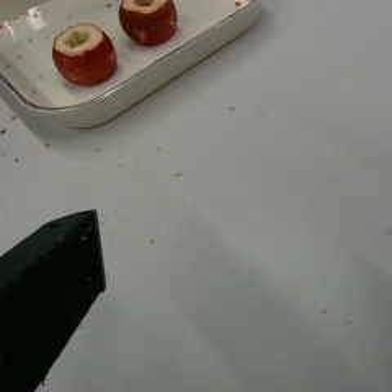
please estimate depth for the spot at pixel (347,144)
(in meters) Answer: 0.146 meters
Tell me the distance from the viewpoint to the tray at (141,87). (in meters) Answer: 0.173 meters
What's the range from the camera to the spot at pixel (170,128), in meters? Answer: 0.171 meters
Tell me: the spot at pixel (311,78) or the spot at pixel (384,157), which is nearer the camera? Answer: the spot at pixel (384,157)
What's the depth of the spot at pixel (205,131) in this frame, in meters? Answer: 0.166 meters
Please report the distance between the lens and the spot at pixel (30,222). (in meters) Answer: 0.155 meters
